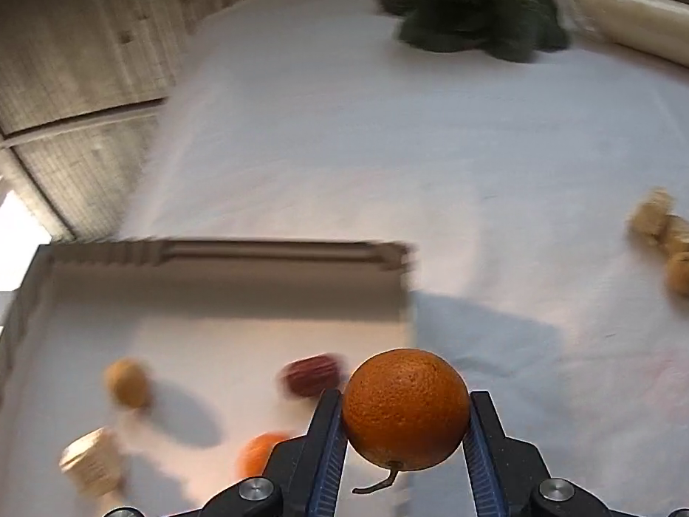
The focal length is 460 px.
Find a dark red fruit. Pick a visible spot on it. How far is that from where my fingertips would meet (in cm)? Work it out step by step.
Where the fingertips would meet: pixel (401, 416), depth ≈ 13.1 cm
Dark red fruit: pixel (311, 375), depth ≈ 19.1 cm
Forward = object depth - fingertip depth = 19.1 - 13.1 = 6.0 cm
Right of the fingertips ≈ -3.9 cm
Down from the fingertips ≈ -0.2 cm
Distance = √(forward² + right² + down²) = √(6.0² + (-3.9)² + (-0.2)²) = 7.2 cm
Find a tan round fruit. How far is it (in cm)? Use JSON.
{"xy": [128, 382], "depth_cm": 18.3}
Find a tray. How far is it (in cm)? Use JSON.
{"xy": [231, 253], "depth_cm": 21.0}
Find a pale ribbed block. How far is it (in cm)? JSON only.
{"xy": [93, 466], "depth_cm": 15.7}
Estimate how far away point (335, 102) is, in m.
0.312
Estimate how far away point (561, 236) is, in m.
0.252
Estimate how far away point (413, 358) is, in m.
0.109
